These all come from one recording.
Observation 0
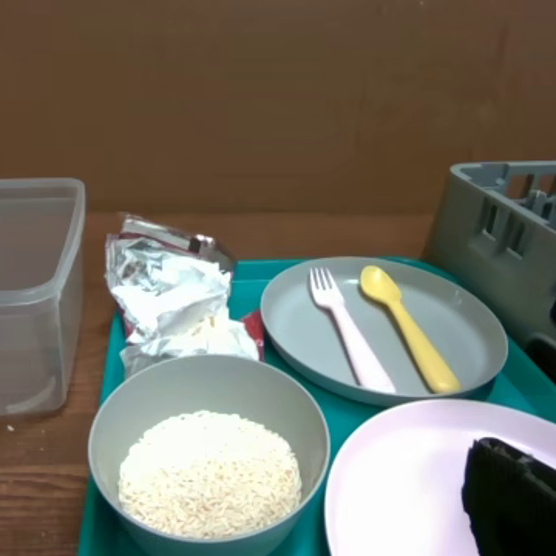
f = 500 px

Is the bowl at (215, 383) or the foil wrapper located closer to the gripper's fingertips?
The bowl.

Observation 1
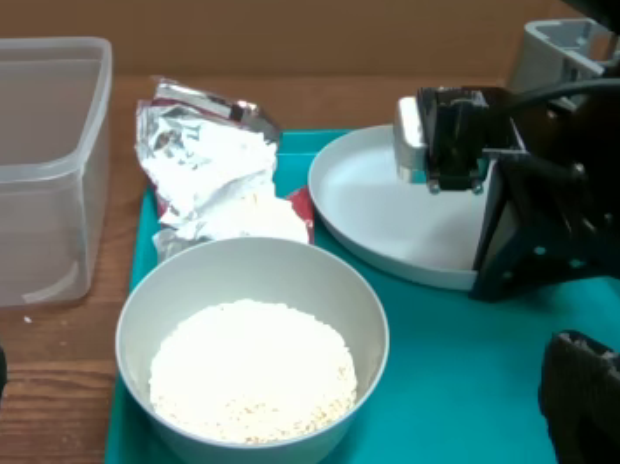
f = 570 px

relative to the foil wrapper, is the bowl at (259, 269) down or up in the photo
Down.

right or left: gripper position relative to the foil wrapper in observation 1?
Right.

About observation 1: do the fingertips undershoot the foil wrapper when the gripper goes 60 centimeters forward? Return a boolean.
False

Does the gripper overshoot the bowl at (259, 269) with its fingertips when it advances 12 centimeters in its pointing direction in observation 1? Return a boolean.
False

